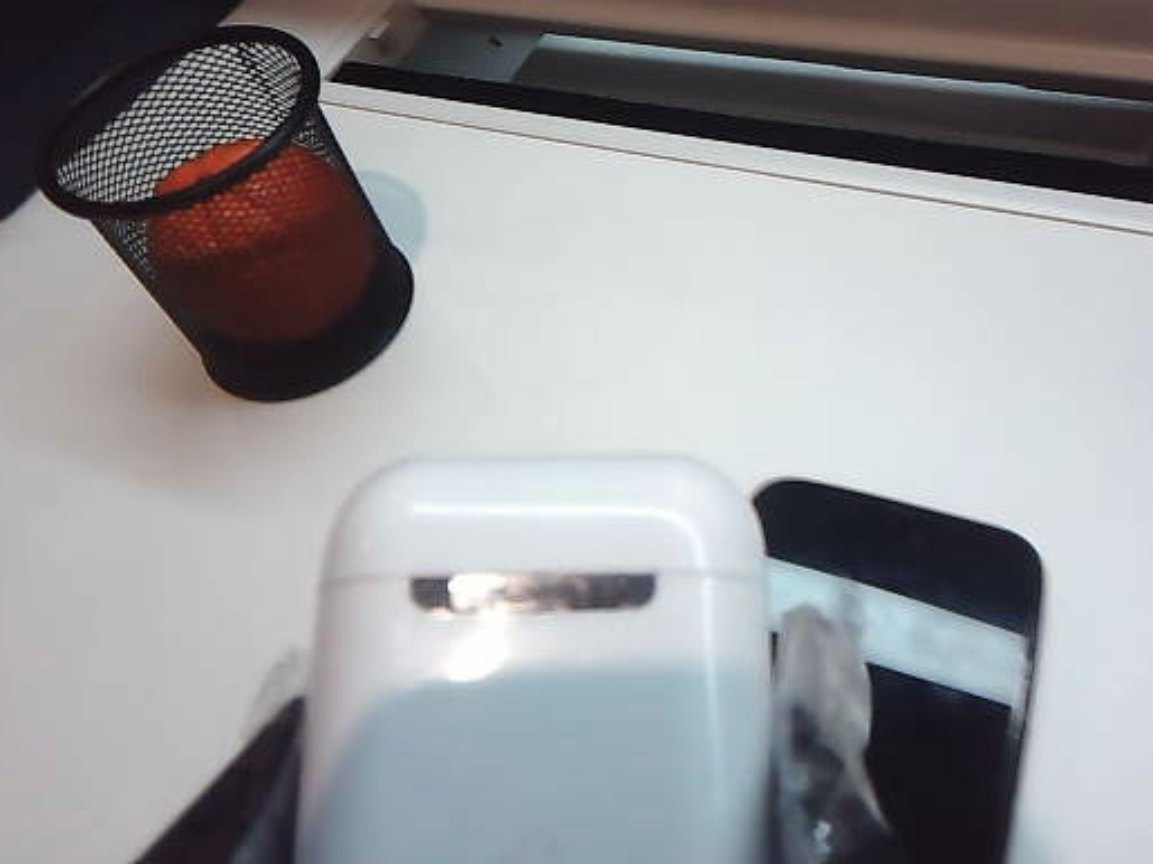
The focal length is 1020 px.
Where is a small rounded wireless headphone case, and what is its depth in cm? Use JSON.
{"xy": [538, 686], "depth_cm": 8.9}
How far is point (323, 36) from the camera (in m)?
0.528
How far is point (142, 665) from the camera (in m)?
0.308
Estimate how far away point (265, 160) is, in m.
0.302
